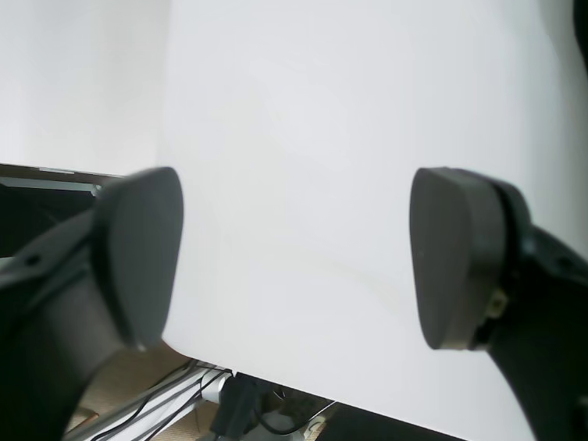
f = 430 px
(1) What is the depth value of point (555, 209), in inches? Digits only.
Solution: 8.9
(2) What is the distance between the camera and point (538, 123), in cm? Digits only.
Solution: 23.0
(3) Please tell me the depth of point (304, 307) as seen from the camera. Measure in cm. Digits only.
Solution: 29.0
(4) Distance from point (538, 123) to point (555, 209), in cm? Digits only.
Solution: 4.8
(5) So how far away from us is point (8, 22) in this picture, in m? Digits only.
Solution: 0.427
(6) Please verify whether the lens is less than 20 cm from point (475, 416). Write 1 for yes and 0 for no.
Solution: 0
